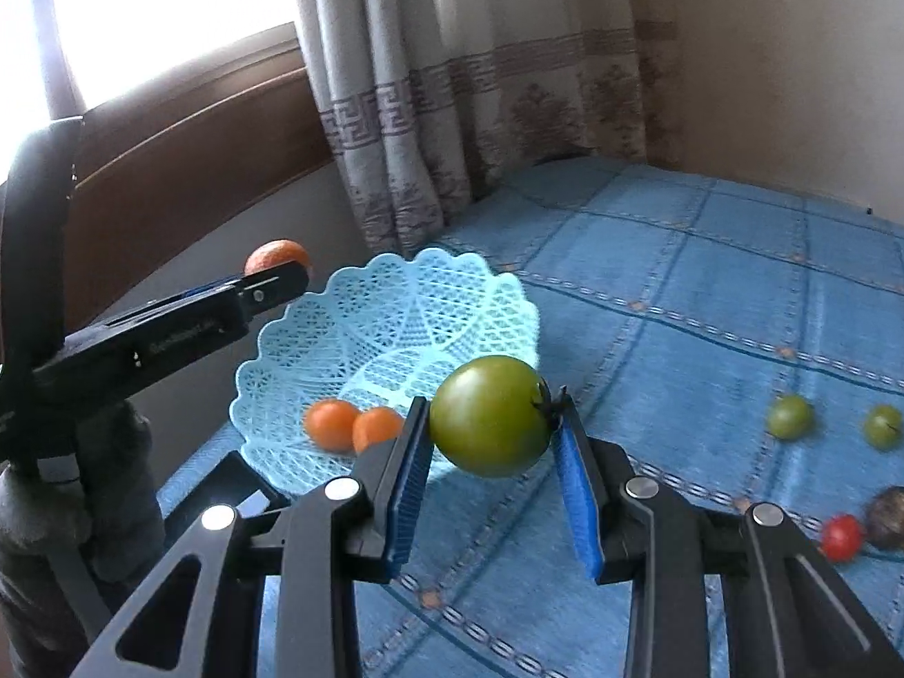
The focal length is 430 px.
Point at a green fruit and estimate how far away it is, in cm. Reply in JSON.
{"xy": [486, 424], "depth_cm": 10.0}
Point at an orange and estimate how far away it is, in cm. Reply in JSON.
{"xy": [329, 418], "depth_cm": 25.4}
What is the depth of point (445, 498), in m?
0.232
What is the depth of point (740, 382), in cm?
25.6
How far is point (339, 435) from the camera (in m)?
0.252
